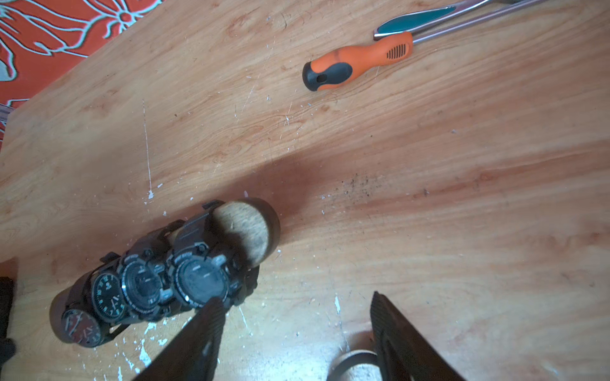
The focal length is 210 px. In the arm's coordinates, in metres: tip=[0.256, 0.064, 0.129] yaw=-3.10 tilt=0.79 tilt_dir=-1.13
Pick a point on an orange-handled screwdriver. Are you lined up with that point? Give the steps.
Orange-handled screwdriver: pixel (356, 63)
Going straight down, the gripper lands at: (344, 274)
Offset right in the image ≈ 0.025 m
Offset up in the image ≈ 0.192 m
Image right, in the arm's axes = (cos(yaw), sin(yaw)) = (cos(-3.10), sin(-3.10)) = (-0.999, -0.042)
Image up, in the arm's axes = (-sin(yaw), cos(yaw)) = (0.042, -0.999)
Move = offset right × image right + offset up × image up = 0.025 × (-0.999, -0.042) + 0.192 × (0.042, -0.999) = (-0.017, -0.193) m
Goal = tip + move = (0.256, 0.064) + (-0.017, -0.193) = (0.239, -0.129) m
Length of the move = √((-0.017)² + (-0.193)²) = 0.194 m
Lined up (within 0.02 m)? 0.194 ≥ 0.02, so no
